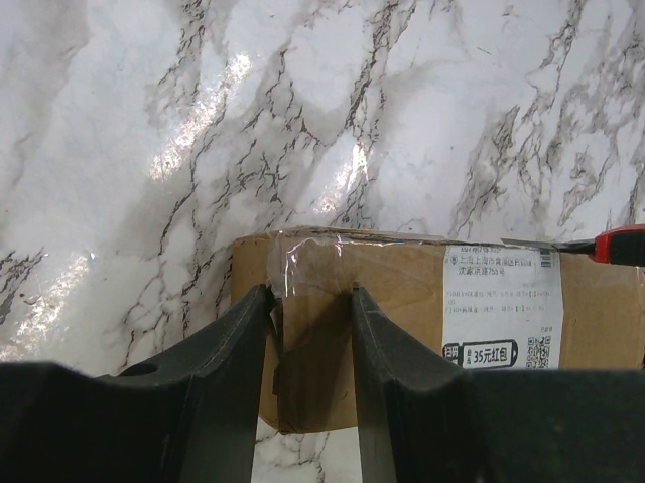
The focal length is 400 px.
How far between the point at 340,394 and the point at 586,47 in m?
0.35

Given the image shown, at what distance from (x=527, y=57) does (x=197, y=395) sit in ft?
1.08

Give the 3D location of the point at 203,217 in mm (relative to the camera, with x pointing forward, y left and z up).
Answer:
(192, 59, 14)

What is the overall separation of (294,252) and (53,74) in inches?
5.08

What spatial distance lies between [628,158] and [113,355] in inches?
17.04

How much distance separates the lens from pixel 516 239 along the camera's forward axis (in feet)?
0.95

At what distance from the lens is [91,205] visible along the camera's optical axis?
0.559ft

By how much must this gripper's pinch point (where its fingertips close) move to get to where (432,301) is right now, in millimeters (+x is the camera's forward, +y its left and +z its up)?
(15, -51, -4)

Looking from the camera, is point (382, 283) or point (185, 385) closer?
point (185, 385)

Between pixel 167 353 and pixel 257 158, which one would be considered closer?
pixel 167 353

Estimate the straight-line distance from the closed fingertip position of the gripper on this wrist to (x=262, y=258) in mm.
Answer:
23

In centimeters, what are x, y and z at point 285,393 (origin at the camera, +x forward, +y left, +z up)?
(13.6, 1.4, -5.1)

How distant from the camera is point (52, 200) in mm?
164

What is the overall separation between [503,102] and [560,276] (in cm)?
14.7

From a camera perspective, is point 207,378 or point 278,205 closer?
point 207,378

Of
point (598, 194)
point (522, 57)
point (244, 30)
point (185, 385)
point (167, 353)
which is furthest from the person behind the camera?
point (598, 194)

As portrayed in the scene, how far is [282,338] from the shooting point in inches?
5.34

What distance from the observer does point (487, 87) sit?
274 millimetres

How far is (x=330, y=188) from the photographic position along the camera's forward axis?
22.2cm

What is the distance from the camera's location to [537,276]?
0.19 m

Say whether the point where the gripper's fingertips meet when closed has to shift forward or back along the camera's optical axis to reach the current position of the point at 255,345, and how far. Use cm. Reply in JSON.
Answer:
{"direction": "back", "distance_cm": 3.3}

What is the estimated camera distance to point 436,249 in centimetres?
16.6

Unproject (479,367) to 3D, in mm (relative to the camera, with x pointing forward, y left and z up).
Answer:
(174, -68, -54)

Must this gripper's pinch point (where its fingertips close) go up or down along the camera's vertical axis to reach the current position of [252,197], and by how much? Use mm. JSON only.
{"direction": "up", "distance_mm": 44}

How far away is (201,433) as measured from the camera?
2.67 inches

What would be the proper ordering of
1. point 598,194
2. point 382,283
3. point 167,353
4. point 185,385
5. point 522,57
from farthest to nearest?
1. point 598,194
2. point 522,57
3. point 382,283
4. point 167,353
5. point 185,385

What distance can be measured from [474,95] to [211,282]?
0.21 metres
